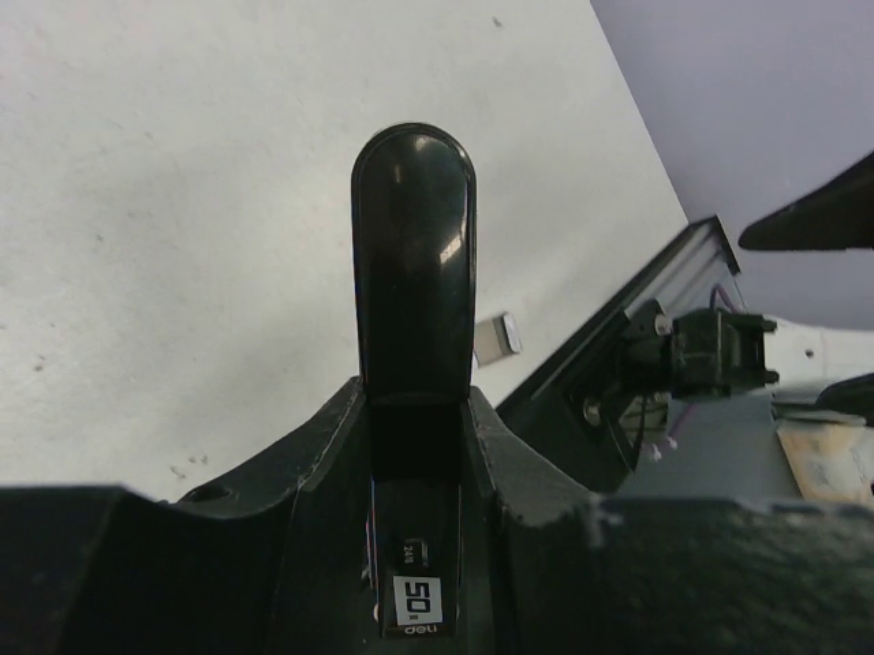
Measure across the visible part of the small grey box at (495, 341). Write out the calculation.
Actual size: about 3.9 cm
Opposite edges: (488, 319), (501, 359)
Apparent size = sqrt((501 - 488)^2 + (359 - 319)^2) = 42 px
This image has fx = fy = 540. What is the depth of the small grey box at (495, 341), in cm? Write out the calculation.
Distance from the camera = focal length * actual size / apparent size = 540 * 3.9 / 42 = 50.1 cm
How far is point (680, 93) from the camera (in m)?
0.68
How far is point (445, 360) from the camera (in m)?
0.13
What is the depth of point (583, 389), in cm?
54.8
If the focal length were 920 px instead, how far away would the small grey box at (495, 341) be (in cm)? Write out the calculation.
Distance from the camera = focal length * actual size / apparent size = 920 * 3.9 / 42 = 85.4 cm
